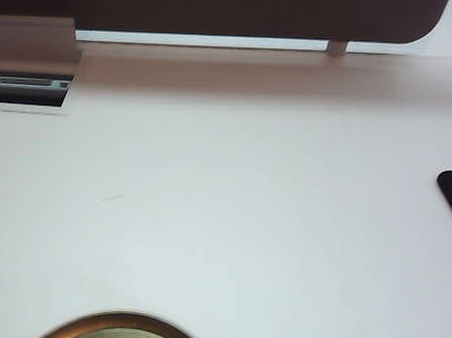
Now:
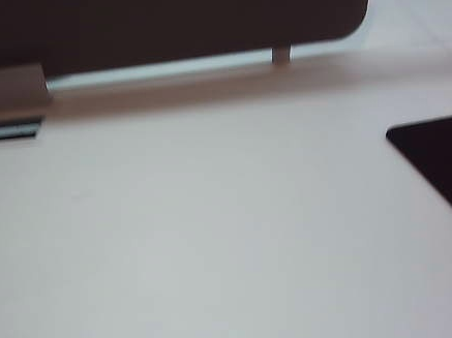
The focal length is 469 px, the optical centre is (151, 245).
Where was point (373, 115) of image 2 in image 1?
[425, 150]
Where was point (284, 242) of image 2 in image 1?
[318, 299]
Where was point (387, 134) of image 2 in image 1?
[438, 177]
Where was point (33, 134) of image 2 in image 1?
[60, 99]
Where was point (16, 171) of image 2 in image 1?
[40, 149]
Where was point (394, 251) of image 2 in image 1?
[424, 331]
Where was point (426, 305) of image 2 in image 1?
out of view
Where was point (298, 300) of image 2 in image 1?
out of view
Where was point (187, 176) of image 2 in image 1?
[224, 193]
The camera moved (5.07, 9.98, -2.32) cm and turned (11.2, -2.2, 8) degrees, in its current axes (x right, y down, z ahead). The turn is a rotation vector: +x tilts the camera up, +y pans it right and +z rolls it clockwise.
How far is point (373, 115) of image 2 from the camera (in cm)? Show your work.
In image 1: (425, 150)
Lens distortion: small
Corrected for the turn = (425, 150) rotated by (-11.2, 2.2, -8) degrees = (432, 204)
Shift in y = 204 - 115 = 89 px
Pixels from centre = 204 - 245 = -41 px
Depth = (focal length · move down - pixels from centre · move ahead) / shift = (469 · 9.98 - (-41) · (-2.32)) / 89 = (4680.62 - 95.12) / 89 = 4585.5 / 89 = 51.5 cm
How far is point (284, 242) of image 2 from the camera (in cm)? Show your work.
In image 1: (318, 299)
Lens distortion: small
Corrected for the turn = (318, 299) rotated by (-11.2, 2.2, -8) degrees = (358, 370)
Shift in y = 370 - 242 = 128 px
Pixels from centre = 370 - 245 = 125 px
Depth = (focal length · move down - pixels from centre · move ahead) / shift = (469 · 9.98 - 125 · (-2.32)) / 128 = (4680.62 - (-290)) / 128 = 4970.62 / 128 = 38.8 cm
